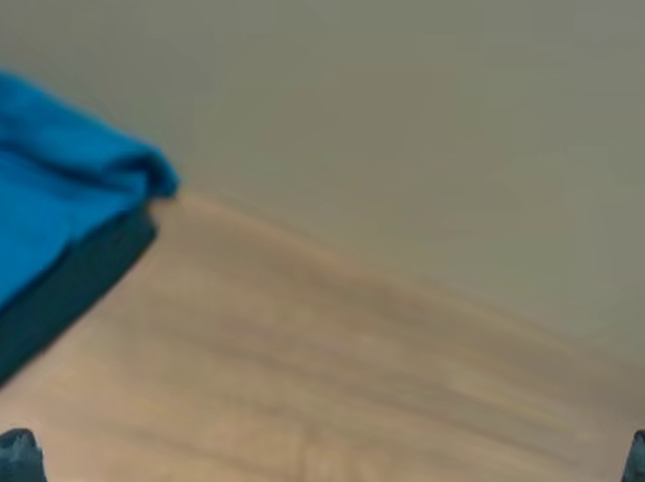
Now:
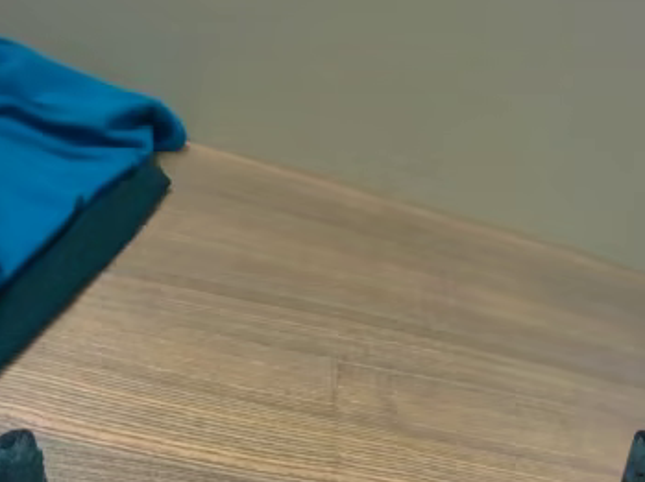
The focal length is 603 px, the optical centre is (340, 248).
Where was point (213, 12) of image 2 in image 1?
[219, 72]
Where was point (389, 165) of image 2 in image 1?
[372, 232]
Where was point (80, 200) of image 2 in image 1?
[69, 241]
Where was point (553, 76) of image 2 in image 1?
[535, 165]
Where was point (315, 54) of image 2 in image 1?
[312, 121]
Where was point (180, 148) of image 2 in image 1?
[171, 196]
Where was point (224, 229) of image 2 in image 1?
[207, 283]
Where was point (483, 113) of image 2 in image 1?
[467, 193]
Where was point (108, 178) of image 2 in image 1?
[98, 221]
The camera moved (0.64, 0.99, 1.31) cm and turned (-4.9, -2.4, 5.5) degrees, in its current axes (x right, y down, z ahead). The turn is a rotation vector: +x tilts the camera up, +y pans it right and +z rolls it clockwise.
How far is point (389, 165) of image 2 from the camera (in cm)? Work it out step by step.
Same point in image 1: (372, 232)
Lens distortion: small
With the camera's turn undone = (372, 232) rotated by (4.9, 2.4, -5.5) degrees = (393, 176)
Parallax in y = 176 - 165 = 11 px
Pixels from centre = 176 - 248 = -72 px
Depth = (focal length × move down - pixels from centre × move ahead) / parallax = (603 × 0.99 - (-72) × 1.31) / 11 = (596.97 - (-94.32)) / 11 = 691.29 / 11 = 62.8 cm
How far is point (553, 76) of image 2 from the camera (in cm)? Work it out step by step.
Same point in image 1: (535, 165)
Lens distortion: small
With the camera's turn undone = (535, 165) rotated by (4.9, 2.4, -5.5) degrees = (555, 90)
Parallax in y = 90 - 76 = 14 px
Pixels from centre = 90 - 248 = -158 px
Depth = (focal length × move down - pixels from centre × move ahead) / parallax = (603 × 0.99 - (-158) × 1.31) / 14 = (596.97 - (-206.98)) / 14 = 803.95 / 14 = 57.4 cm
